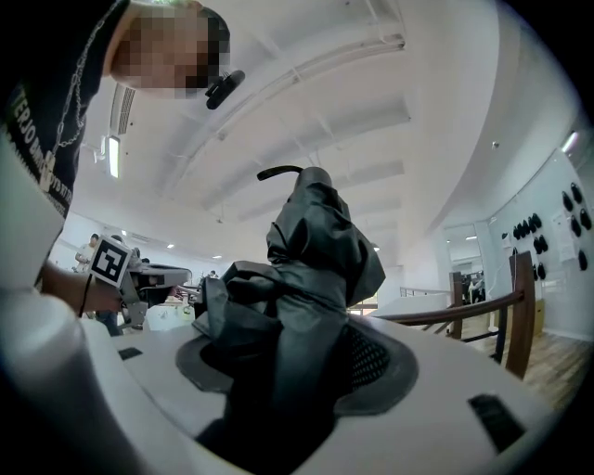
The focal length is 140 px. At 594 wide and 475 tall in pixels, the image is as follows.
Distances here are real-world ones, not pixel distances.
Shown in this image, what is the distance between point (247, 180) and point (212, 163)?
0.856m

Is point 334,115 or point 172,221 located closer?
point 334,115

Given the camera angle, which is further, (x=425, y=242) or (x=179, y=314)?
(x=425, y=242)

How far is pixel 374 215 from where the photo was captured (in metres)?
4.338

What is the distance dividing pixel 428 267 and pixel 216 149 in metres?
5.151

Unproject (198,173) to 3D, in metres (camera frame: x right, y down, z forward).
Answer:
(-2.210, -1.483, 2.539)

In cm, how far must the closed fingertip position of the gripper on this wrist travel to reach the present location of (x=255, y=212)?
485.2

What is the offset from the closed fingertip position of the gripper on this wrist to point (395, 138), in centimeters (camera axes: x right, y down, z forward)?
(183.1, -195.5, 186.6)

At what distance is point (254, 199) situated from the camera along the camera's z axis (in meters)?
4.021

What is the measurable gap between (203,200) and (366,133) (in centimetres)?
432.4

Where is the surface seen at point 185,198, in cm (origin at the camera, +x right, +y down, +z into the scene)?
(-322.5, -120.1, 327.9)

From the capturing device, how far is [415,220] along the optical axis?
2.857m

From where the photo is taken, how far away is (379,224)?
16.524 ft

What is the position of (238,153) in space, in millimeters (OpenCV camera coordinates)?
(-1133, -1656, 2316)

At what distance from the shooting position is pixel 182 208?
141.16 inches

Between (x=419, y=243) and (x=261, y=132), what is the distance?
4.288 m

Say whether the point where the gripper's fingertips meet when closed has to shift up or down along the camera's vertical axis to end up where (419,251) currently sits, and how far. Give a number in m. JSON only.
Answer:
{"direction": "down", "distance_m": 0.260}

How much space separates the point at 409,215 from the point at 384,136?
2238 mm

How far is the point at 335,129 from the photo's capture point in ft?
6.402

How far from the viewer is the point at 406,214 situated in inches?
133.41

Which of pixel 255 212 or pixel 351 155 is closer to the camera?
pixel 351 155

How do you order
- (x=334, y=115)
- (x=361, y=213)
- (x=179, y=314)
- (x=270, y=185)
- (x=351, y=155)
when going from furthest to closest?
1. (x=361, y=213)
2. (x=270, y=185)
3. (x=351, y=155)
4. (x=334, y=115)
5. (x=179, y=314)

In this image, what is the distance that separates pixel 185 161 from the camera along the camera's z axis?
6.716 ft

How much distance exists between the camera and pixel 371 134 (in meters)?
1.801

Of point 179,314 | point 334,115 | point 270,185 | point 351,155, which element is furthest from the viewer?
point 270,185

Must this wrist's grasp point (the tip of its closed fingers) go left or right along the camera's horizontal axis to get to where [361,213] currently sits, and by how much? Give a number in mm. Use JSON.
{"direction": "right", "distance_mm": 2089}

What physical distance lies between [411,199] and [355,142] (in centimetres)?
203.5
